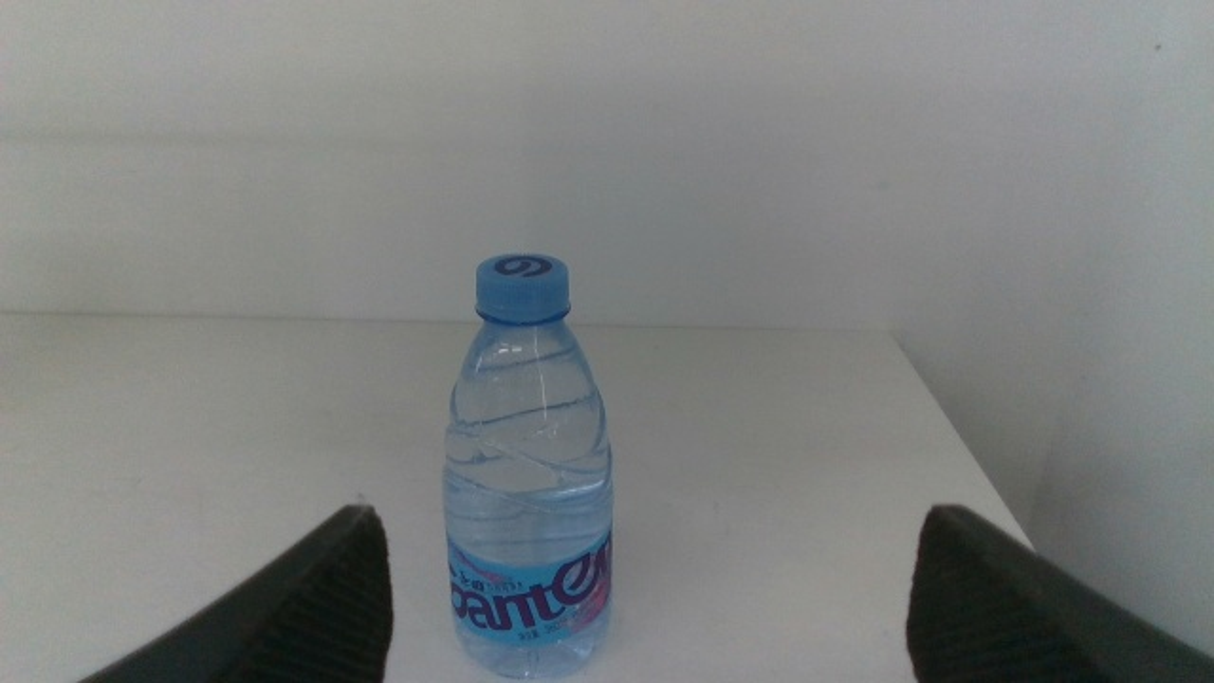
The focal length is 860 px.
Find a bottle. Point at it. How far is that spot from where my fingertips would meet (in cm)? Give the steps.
Where the fingertips would meet: at (655, 570), depth ≈ 11.9 cm
Bottle: at (528, 496), depth ≈ 31.5 cm
Ahead = object depth − fingertip depth = 31.5 − 11.9 = 19.6 cm
Right of the fingertips ≈ -3.6 cm
Down from the fingertips ≈ 2.5 cm
Distance = √(ahead² + right² + down²) = √(19.6² + (-3.6)² + 2.5²) = 20.1 cm
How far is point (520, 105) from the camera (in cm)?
59.3
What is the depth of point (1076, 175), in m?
0.611
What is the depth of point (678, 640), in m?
0.377
